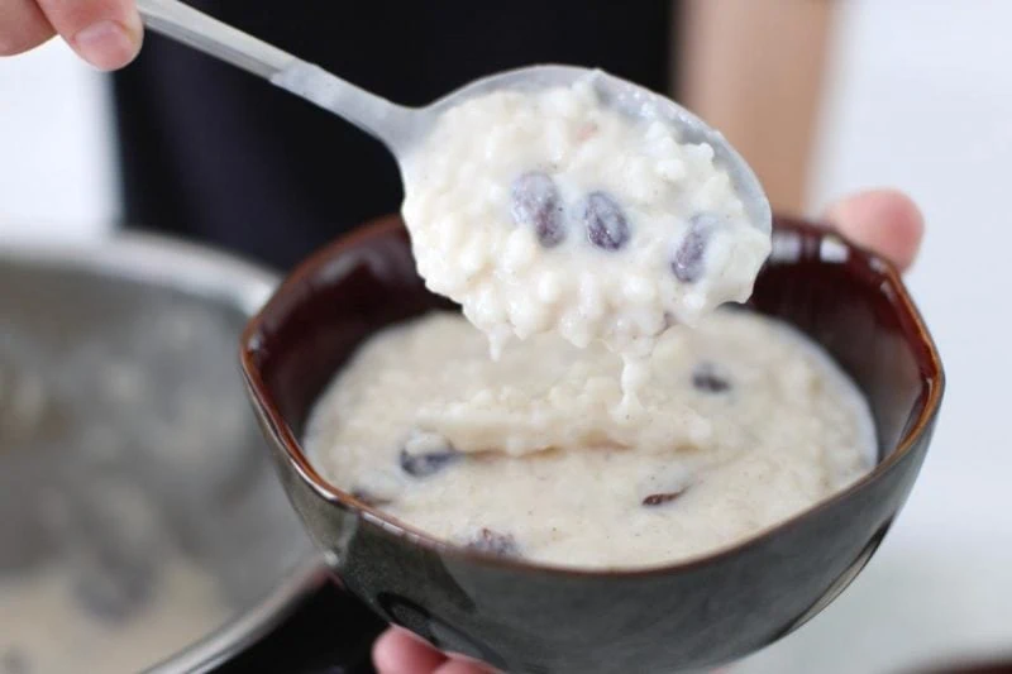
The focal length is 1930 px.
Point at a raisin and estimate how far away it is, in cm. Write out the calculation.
Pixel: (539, 208)
Edge pixels: (524, 173), (555, 245)
Size in the image = √((555 − 524)² + (245 − 173)²) = 78 px
True size ≈ 1.5 cm
Distance = focal length × true size ÷ size in the image = 1930 × 1.5 ÷ 78 = 37.1 cm
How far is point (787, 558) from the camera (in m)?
0.327
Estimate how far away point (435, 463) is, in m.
0.376
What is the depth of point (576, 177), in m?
0.373
